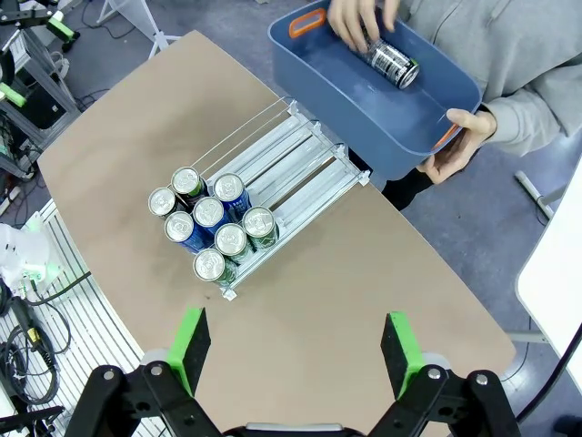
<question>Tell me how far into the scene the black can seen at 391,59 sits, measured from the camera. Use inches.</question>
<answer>17.9</answer>
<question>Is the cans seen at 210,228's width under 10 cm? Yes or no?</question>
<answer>Yes</answer>
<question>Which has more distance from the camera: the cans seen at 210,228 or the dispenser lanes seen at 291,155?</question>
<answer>dispenser lanes</answer>
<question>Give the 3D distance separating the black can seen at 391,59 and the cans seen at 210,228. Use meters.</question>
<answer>0.400</answer>
